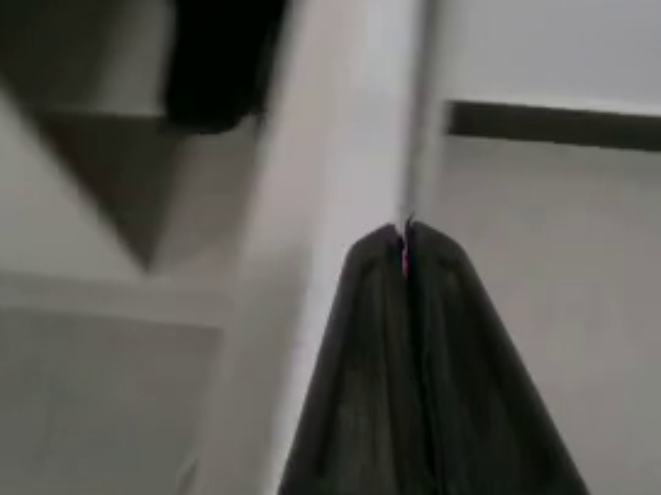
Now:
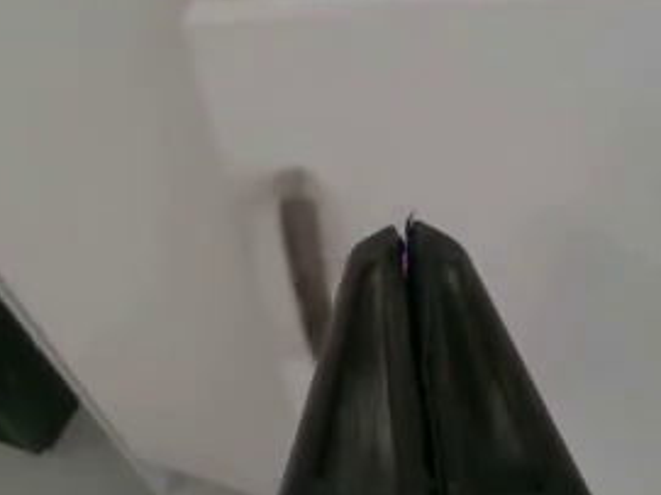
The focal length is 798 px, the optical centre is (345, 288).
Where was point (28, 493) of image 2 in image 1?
out of view
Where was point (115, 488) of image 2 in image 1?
out of view
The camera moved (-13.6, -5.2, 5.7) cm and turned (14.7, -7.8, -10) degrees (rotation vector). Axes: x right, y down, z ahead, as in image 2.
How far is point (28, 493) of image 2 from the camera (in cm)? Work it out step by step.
Same point in image 1: out of view, so can't triangulate
Depth by eye ≈ 99.4 cm
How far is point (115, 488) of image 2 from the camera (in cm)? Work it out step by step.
Same point in image 1: out of view, so can't triangulate
Depth by eye ≈ 98.2 cm
